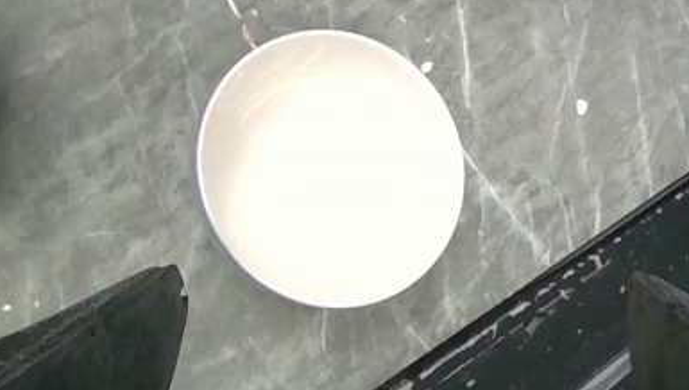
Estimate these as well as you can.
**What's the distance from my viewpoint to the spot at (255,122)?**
331 mm

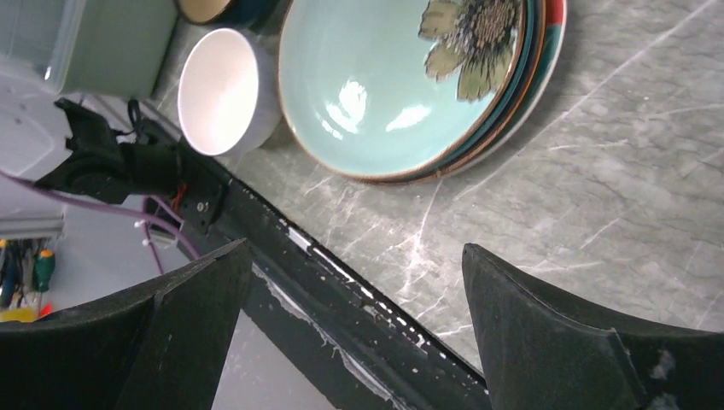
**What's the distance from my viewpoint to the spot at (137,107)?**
487 mm

